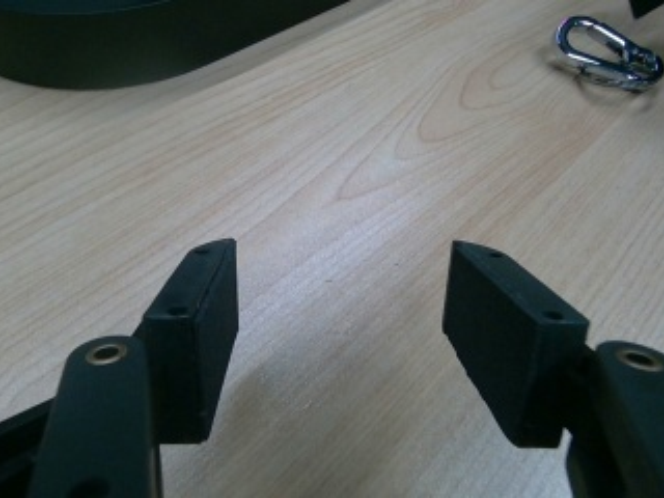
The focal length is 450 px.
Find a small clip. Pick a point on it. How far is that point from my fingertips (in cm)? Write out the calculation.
Where the fingertips would meet: at (339, 275), depth ~ 11.2 cm
Small clip: at (633, 73), depth ~ 19.1 cm
Forward = object depth - fingertip depth = 19.1 - 11.2 = 7.9 cm
Right of the fingertips ~ 13.4 cm
Down from the fingertips ~ -8.2 cm
Distance = sqrt(forward**2 + right**2 + down**2) = sqrt(7.9**2 + 13.4**2 + (-8.2)**2) = 17.6 cm
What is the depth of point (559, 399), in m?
0.069
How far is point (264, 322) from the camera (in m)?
0.127
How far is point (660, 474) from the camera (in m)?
0.045
